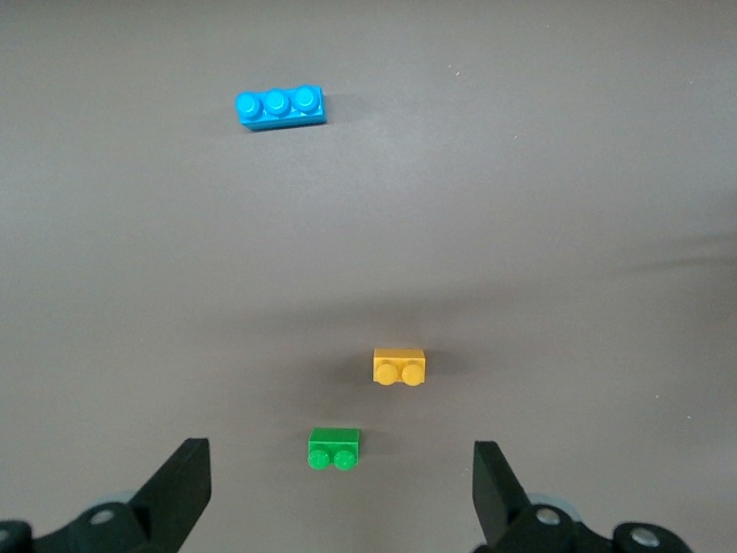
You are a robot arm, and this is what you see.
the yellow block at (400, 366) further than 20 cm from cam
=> Yes
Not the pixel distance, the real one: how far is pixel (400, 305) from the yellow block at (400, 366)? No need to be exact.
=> The yellow block at (400, 366) lies at a distance from pixel (400, 305) of about 8 cm.
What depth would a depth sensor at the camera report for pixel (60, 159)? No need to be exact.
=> The camera sees pixel (60, 159) at a depth of 54 cm.
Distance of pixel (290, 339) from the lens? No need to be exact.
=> The estimated depth of pixel (290, 339) from the camera is 57 cm.
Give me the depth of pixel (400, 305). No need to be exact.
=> The picture puts pixel (400, 305) at a depth of 56 cm.
